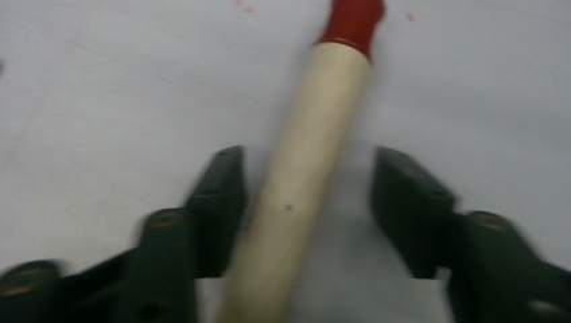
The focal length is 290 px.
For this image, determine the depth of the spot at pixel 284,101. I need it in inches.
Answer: 4.7 inches
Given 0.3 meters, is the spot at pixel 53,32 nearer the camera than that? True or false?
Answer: true
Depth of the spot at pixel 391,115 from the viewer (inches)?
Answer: 4.7 inches
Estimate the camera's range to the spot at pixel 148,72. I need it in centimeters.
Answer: 12.2 centimeters
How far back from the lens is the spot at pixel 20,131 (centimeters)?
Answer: 11.5 centimeters
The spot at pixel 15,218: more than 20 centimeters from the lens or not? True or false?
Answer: false
